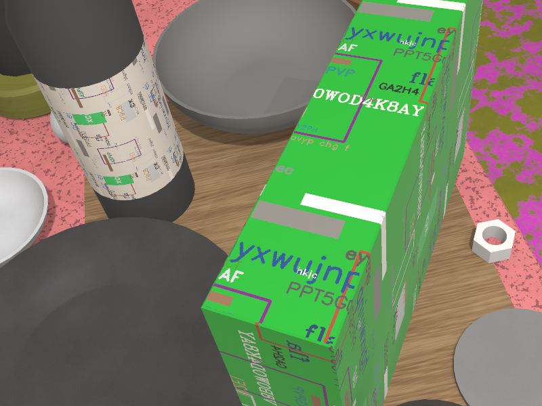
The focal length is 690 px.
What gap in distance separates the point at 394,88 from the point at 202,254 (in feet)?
0.698

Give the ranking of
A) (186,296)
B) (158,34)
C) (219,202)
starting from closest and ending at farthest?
(186,296) < (219,202) < (158,34)

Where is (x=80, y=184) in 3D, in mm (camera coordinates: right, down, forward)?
(-161, -16, 579)

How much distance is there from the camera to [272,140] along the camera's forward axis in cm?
58.1

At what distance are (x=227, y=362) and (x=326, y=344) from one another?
70mm

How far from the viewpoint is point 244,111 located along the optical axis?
0.601m

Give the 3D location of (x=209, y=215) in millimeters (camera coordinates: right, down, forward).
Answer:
(-48, 10, 539)

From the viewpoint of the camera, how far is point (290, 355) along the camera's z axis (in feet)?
0.897

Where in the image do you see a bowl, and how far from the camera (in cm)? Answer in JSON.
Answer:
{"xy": [248, 59], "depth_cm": 64.4}

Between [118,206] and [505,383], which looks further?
[118,206]

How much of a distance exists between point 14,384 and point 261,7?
1.297 ft

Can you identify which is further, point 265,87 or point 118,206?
point 265,87

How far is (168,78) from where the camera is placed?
0.598 m

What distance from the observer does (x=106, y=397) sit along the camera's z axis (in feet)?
1.472

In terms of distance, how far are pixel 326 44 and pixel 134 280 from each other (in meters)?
0.280

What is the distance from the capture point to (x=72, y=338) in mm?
480

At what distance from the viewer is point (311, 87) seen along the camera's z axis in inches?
23.94

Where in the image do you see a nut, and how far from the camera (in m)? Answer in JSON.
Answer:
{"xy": [495, 232], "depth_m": 0.485}

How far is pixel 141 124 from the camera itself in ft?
1.513
